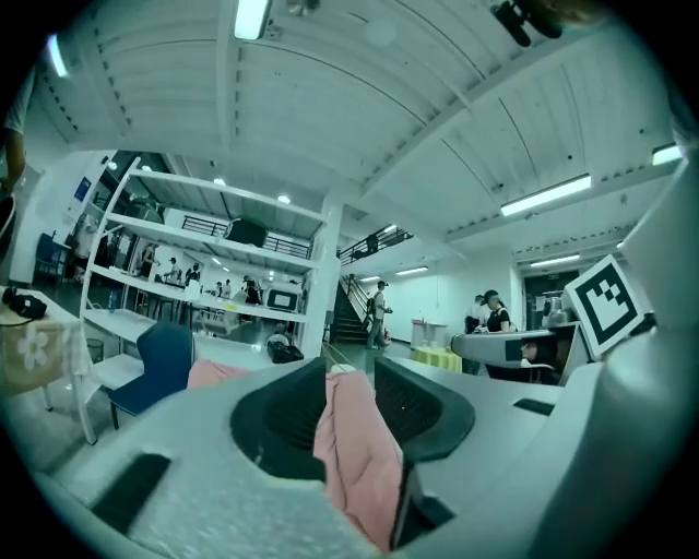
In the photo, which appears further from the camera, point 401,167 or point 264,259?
point 401,167

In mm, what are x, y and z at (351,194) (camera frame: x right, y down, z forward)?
(24, -1156, 2130)

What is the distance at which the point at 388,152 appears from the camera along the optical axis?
1.596m

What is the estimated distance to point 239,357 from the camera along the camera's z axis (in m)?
1.066

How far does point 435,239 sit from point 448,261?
4.993 feet

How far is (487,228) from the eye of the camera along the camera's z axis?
2.347 metres

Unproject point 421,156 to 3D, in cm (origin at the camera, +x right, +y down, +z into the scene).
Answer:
(83.5, -142.3, 157.5)

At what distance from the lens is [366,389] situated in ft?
1.754

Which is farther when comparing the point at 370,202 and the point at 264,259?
the point at 370,202

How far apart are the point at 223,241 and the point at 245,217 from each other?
0.254m

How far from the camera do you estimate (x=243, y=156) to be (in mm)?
1568

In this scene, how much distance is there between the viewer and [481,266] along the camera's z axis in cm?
332.5

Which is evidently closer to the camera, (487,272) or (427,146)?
(427,146)

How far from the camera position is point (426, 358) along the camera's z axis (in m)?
1.754

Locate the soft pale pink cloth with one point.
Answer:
(355, 458)

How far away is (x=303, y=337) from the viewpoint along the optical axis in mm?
1326

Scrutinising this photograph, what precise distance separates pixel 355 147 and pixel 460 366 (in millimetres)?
2862

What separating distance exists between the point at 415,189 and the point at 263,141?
212.8 cm
